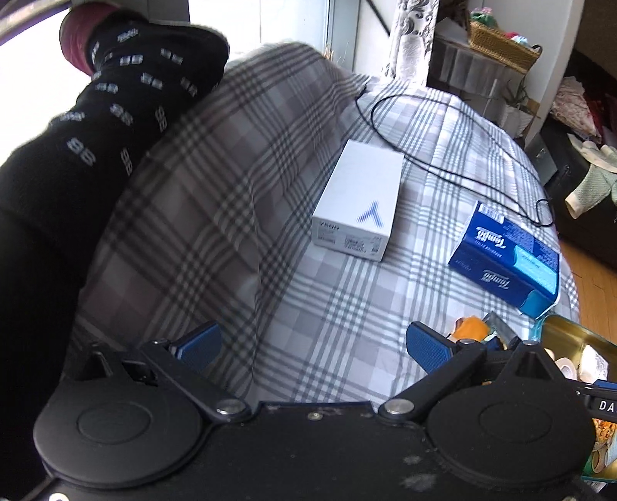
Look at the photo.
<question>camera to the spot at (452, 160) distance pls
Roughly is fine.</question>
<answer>498mm</answer>
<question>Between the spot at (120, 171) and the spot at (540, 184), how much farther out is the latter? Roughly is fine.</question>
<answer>354mm</answer>
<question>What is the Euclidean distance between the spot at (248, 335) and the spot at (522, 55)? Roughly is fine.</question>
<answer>968mm</answer>
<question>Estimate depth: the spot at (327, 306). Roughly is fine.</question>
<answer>321mm</answer>
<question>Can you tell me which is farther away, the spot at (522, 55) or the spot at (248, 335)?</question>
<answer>the spot at (522, 55)</answer>
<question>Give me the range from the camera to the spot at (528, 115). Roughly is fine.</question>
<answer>818mm</answer>
